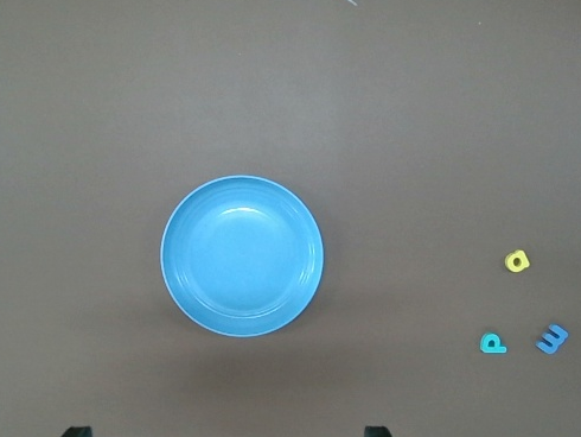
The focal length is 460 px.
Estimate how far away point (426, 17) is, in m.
0.538
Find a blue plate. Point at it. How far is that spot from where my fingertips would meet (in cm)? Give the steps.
Where the fingertips would meet: pixel (229, 436), depth: about 16.4 cm
Blue plate: pixel (242, 255), depth: about 57.4 cm
Forward = object depth - fingertip depth = 57.4 - 16.4 = 41.0 cm
Right of the fingertips: about -1.0 cm
Down from the fingertips: about -7.1 cm
Distance = sqrt(forward^2 + right^2 + down^2) = sqrt(41.0^2 + (-1.0)^2 + (-7.1)^2) = 41.6 cm
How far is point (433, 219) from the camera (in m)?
0.572
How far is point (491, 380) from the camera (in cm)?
60.1
